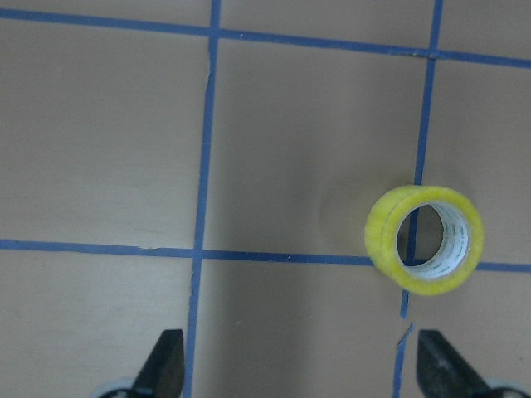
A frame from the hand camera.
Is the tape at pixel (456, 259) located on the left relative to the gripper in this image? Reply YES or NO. NO
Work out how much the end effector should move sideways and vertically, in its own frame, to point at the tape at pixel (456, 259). right 18.5 centimeters, then down 3.0 centimeters
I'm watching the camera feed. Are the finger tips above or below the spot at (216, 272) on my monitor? below
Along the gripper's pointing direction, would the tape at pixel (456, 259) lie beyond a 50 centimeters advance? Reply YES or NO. NO
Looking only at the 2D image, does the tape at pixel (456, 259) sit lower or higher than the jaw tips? higher
